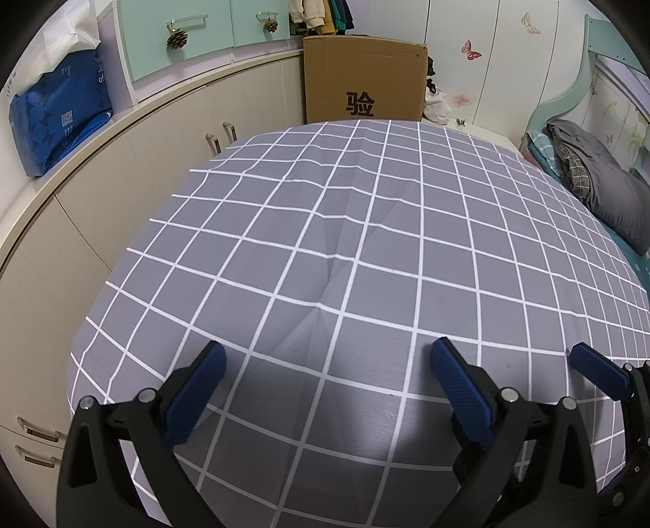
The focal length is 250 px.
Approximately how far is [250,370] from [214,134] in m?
0.563

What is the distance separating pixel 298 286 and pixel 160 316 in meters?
0.084

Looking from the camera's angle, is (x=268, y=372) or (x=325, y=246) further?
(x=325, y=246)

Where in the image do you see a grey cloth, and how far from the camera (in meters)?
(366, 228), 0.155 meters

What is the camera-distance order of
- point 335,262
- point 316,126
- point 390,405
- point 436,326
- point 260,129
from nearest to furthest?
point 390,405
point 436,326
point 335,262
point 316,126
point 260,129

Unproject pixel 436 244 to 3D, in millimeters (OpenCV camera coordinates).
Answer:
(70, -18, 148)

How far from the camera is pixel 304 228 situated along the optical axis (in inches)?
6.16

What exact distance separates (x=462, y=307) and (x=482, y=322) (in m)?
0.015

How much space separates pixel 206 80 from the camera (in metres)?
0.360

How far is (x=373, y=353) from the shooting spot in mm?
109

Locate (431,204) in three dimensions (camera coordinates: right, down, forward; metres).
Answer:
(0.078, -0.052, 0.173)

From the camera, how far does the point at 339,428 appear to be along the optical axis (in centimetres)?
8.9

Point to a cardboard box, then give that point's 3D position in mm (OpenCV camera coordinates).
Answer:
(364, 77), at (130, -687, 678)

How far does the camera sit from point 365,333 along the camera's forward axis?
11.5 cm

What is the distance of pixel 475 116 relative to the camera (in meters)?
1.145

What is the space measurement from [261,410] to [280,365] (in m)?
0.023

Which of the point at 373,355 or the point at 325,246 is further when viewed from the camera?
the point at 325,246

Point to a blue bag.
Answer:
[61,110]

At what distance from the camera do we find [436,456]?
7.8 cm

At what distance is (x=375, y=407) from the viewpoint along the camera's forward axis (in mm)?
94
